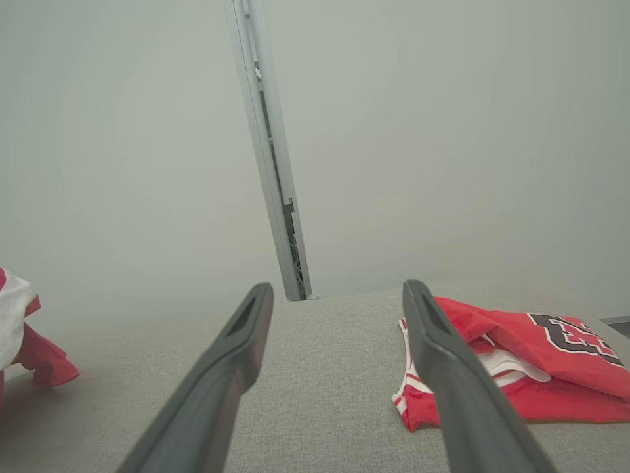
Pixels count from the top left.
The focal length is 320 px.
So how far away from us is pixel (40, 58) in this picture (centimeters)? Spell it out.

Seventy-two centimetres

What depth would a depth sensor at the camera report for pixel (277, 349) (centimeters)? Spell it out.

Forty centimetres

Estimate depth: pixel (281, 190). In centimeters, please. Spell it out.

Seventy-nine centimetres

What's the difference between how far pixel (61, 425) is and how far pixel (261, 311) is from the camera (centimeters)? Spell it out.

Twenty-four centimetres

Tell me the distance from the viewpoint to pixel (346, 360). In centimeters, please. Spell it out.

Thirty-six centimetres

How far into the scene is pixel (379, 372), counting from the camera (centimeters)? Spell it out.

Thirty-three centimetres

